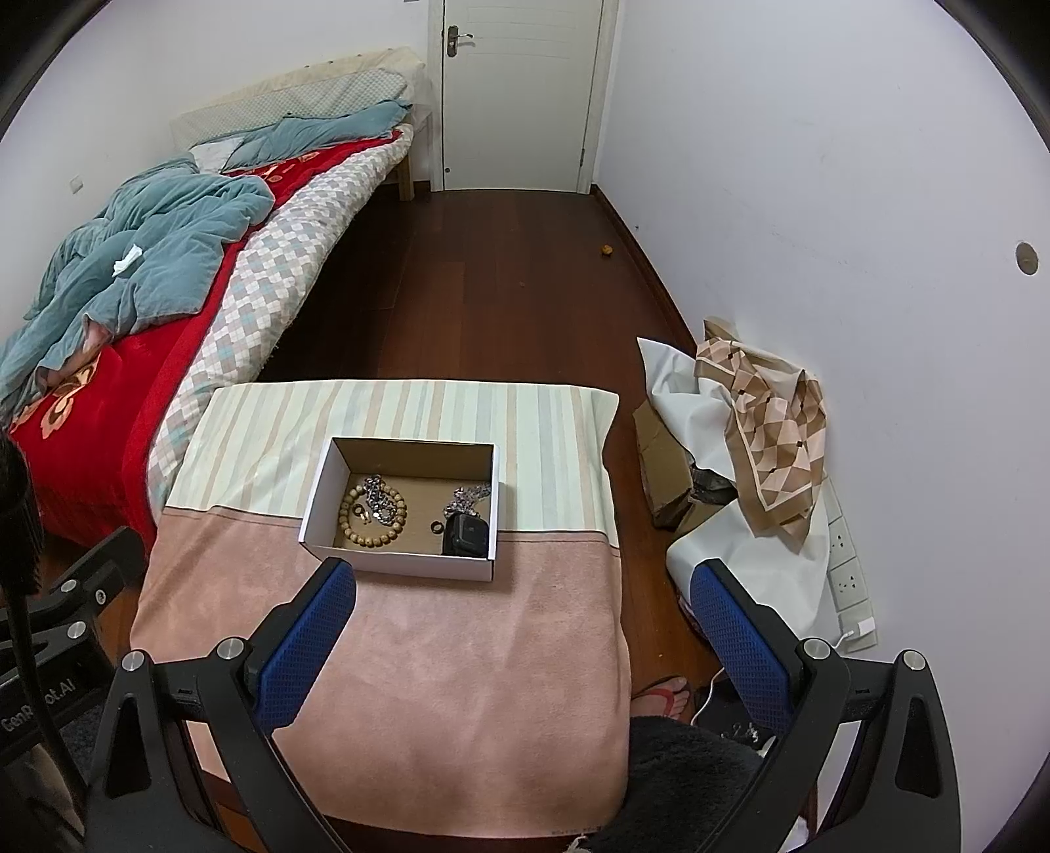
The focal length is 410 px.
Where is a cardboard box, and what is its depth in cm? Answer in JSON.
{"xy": [665, 460], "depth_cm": 83.7}
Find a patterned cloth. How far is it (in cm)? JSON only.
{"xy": [279, 264], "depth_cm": 68.4}
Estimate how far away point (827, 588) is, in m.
0.607
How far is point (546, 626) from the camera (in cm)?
36.7
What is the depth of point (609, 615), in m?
0.377
